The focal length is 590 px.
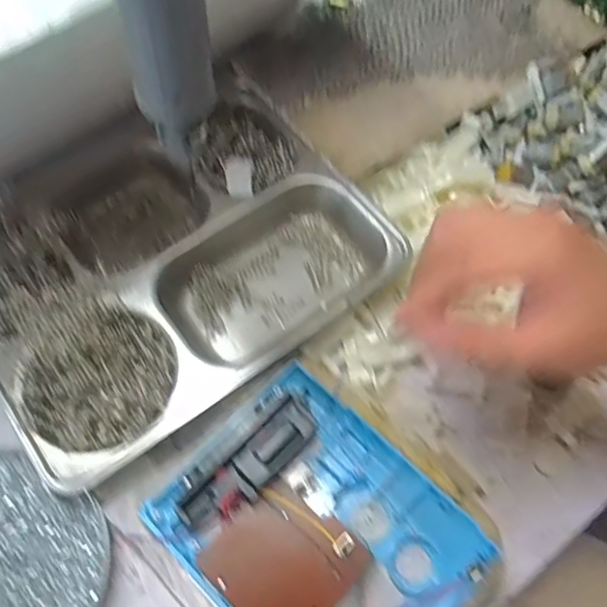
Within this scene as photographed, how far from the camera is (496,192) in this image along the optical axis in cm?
46.1

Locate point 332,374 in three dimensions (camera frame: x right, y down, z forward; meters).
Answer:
(0.019, 0.049, 0.400)

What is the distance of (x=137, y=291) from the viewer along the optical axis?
399 millimetres

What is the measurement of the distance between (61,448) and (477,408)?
27.3 cm

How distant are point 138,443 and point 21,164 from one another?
218 millimetres

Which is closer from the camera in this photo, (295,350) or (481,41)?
(295,350)

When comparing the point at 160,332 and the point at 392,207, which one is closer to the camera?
the point at 160,332

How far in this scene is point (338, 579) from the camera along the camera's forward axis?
32.3cm

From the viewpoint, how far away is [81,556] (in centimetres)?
35.0

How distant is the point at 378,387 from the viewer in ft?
1.323

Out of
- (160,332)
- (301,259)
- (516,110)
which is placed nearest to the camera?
(160,332)

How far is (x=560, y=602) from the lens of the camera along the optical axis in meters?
0.411

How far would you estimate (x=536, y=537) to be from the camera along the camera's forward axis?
0.372 metres

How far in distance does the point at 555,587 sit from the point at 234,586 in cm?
24.8

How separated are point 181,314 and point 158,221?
0.087m

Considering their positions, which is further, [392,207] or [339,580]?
[392,207]

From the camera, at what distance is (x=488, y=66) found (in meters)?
0.505

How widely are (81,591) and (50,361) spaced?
14.1 centimetres

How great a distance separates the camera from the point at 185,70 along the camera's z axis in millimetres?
247

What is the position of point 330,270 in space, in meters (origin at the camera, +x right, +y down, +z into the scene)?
(0.020, -0.025, 0.448)

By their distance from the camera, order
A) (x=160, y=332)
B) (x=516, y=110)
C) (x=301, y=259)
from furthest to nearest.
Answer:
(x=516, y=110) > (x=301, y=259) > (x=160, y=332)

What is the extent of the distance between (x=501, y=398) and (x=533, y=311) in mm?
152

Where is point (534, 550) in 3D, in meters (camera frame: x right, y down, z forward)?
(0.146, 0.156, 0.369)
